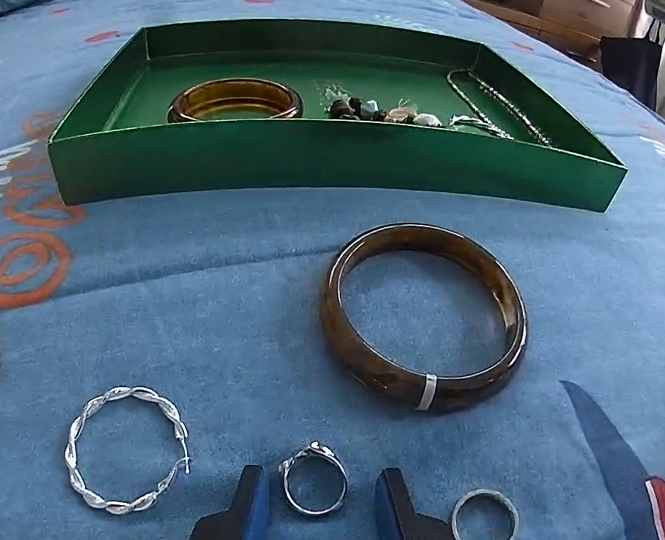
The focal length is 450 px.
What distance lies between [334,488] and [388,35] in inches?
14.53

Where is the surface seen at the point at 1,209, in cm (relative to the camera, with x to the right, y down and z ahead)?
(-16.9, -4.1, 18.6)

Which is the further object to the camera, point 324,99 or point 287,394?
point 324,99

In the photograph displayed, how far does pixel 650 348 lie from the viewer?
16.3 centimetres

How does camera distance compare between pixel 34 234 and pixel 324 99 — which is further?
pixel 324 99

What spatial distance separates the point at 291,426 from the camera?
0.124 m

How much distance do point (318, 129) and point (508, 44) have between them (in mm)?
542

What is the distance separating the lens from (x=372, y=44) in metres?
0.362

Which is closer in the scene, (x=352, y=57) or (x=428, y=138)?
(x=428, y=138)

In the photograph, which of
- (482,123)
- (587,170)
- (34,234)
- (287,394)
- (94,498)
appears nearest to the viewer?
(94,498)

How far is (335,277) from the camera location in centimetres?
15.3

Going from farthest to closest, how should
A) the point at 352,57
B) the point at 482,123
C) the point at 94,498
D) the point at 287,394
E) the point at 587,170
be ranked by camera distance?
the point at 352,57 → the point at 482,123 → the point at 587,170 → the point at 287,394 → the point at 94,498

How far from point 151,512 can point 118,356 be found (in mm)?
54

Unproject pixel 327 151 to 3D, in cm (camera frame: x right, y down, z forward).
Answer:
(-0.2, -5.3, 19.6)

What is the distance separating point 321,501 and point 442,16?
76.1 centimetres

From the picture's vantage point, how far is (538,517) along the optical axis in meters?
0.109

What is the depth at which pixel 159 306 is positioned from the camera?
150 mm

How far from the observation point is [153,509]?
103mm

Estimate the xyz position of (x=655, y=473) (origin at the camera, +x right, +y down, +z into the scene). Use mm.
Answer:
(121, 67, 120)

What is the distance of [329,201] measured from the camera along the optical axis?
199mm

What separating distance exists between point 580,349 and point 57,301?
204mm

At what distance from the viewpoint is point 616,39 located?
4.283 feet

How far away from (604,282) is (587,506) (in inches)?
4.54
